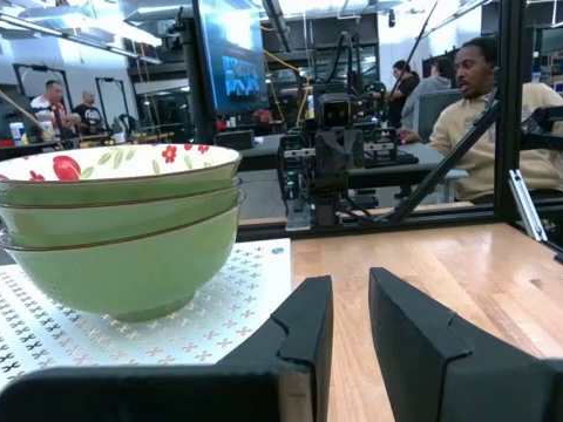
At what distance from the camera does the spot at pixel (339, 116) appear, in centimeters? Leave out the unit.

59.8

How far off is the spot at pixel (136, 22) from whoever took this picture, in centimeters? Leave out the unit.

562.8

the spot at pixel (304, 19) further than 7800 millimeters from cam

no

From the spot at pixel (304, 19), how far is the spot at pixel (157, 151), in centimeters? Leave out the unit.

577.9

